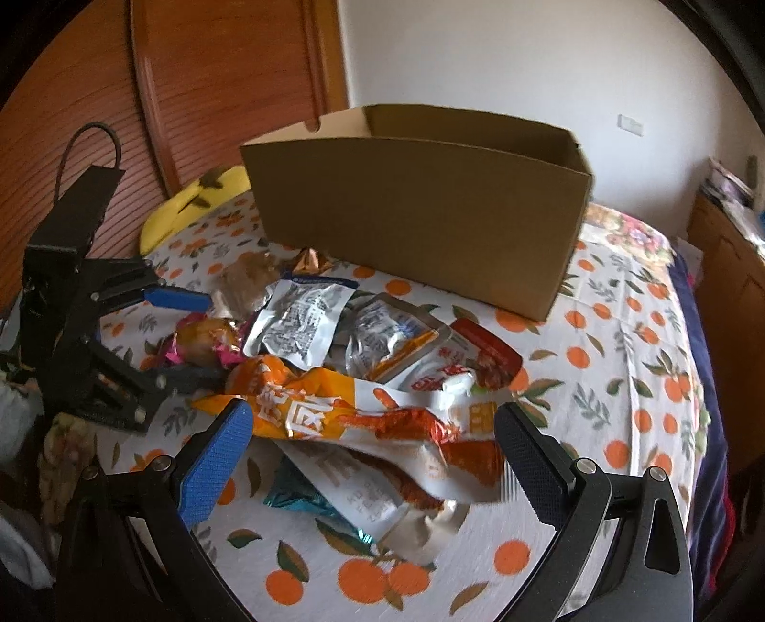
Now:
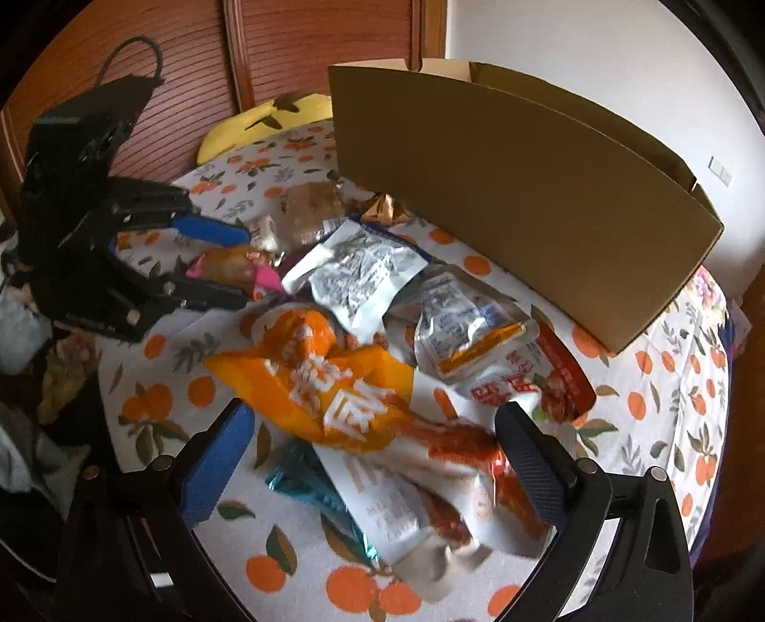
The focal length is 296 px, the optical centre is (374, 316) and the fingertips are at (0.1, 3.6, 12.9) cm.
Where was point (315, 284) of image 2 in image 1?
[268, 343]
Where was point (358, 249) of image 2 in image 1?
[292, 302]
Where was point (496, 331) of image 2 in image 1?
[412, 340]
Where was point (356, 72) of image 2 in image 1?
[264, 149]
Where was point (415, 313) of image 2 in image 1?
[346, 338]
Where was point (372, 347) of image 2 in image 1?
[317, 368]
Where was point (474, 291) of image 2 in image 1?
[398, 310]
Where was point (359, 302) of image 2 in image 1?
[306, 344]
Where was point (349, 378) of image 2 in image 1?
[301, 394]
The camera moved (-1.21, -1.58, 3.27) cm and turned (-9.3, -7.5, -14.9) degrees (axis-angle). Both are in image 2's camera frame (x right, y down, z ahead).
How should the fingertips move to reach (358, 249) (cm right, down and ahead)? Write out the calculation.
Same point in image 1: (292, 302)
Lens distortion: too large to triangulate
Estimated depth ~ 17.8 cm
Right of the camera = (x - centre x) * depth / focal length = (358 - 374) * 17.8 / 296 = -1.0 cm
Down from the camera = (y - centre y) * depth / focal length = (249 - 316) * 17.8 / 296 = -4.0 cm
Offset = (right, down, depth) - fingertips = (-1.0, -4.0, 17.8) - (0.1, 3.6, 12.9) = (-1.1, -7.6, 4.9) cm
Between the fingers? no
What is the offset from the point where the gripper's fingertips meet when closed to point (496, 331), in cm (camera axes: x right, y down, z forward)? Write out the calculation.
Same point in image 1: (412, 340)
Lens distortion: too large to triangulate
Estimated depth ~ 14.3 cm
Right of the camera ~ 6.3 cm
Down from the camera ~ 0.7 cm
Offset = (right, down, depth) - fingertips = (6.3, 0.7, 14.3) - (0.1, 3.6, 12.9) = (6.2, -2.9, 1.4) cm
Between the fingers? no
